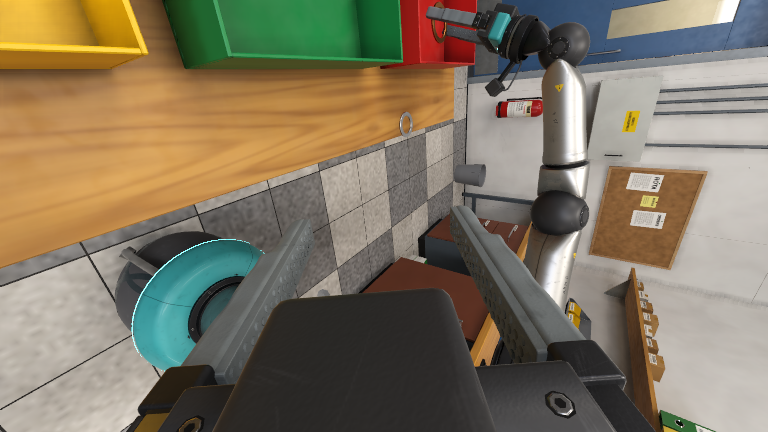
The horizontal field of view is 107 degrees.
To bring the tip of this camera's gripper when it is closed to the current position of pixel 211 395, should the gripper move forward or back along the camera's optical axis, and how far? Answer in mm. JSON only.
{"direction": "back", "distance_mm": 110}

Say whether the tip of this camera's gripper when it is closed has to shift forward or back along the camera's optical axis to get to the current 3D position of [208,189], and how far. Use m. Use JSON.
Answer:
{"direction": "forward", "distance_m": 0.171}

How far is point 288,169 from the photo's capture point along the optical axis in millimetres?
427

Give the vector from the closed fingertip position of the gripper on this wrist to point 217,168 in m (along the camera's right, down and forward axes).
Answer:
(-0.199, -0.063, 0.175)

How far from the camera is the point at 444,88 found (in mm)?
815

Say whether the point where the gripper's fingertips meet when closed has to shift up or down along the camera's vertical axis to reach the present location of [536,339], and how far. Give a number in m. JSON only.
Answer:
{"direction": "down", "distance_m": 0.027}

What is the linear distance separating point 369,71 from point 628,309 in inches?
111.74

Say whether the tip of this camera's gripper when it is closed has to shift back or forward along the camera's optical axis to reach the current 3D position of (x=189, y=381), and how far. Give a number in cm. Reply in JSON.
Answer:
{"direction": "back", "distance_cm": 9.8}

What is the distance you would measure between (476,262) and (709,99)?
308.2 cm

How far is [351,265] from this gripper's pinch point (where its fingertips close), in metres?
1.69

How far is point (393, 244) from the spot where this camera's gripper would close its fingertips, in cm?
205.7

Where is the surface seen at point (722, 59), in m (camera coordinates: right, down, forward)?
(2.298, -1.062, 1.933)

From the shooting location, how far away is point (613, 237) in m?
2.68

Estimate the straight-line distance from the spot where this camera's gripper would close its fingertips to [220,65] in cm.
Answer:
26.9

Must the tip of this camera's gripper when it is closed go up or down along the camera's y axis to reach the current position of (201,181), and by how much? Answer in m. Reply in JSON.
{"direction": "up", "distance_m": 0.046}

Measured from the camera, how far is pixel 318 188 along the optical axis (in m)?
1.48

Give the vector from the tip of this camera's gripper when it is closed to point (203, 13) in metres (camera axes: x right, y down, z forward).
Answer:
(-0.156, -0.182, 0.080)

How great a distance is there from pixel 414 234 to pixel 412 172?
551 millimetres

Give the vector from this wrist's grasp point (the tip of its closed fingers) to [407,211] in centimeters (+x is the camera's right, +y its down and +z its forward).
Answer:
(19.3, -4.2, 214.3)

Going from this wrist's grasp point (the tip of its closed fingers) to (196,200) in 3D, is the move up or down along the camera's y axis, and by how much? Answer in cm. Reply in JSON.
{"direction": "up", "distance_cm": 2.4}
